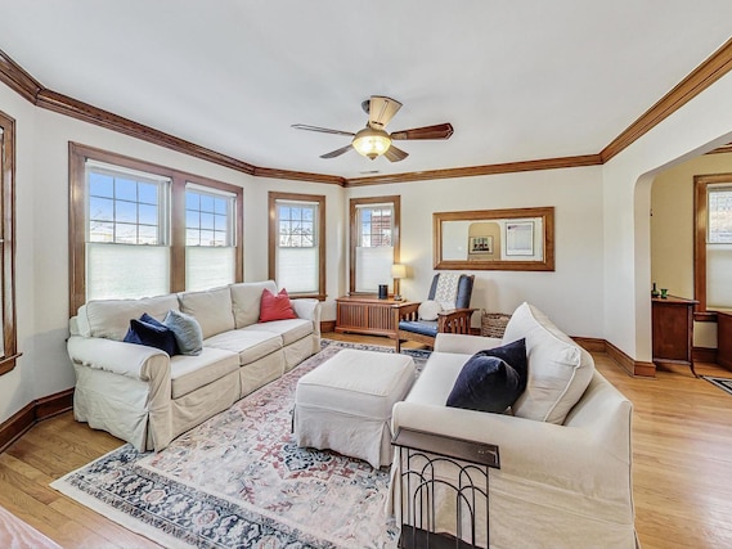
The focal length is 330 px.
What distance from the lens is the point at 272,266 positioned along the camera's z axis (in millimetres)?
5038

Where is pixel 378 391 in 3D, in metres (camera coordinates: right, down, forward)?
(0.08, 0.72, 2.02)

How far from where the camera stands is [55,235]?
2.74m

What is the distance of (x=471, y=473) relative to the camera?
4.31ft

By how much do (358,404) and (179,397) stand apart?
1308 mm

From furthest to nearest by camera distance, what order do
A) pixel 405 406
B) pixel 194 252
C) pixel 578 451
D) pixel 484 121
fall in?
pixel 194 252
pixel 484 121
pixel 405 406
pixel 578 451

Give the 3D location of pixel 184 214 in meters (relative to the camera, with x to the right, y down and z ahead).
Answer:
(-2.15, -0.72, 3.93)

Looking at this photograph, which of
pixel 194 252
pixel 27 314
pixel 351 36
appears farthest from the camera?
pixel 194 252

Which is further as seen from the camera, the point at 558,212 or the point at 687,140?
the point at 558,212

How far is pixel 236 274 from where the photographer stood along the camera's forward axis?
4676 mm

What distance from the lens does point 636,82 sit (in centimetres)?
247

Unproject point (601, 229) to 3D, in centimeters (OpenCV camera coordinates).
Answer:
(308, -59, 423)

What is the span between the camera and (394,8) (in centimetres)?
175

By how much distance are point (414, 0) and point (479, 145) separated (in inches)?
95.4

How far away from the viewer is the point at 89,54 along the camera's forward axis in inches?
85.9

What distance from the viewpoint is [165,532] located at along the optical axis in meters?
1.55

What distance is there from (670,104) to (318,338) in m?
4.16

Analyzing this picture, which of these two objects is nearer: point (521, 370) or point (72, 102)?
point (521, 370)

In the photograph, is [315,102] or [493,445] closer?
[493,445]

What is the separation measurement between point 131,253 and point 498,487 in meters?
3.75

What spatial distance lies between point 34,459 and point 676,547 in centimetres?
354

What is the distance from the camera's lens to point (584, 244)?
4.30 m

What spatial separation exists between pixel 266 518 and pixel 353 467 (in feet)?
1.85
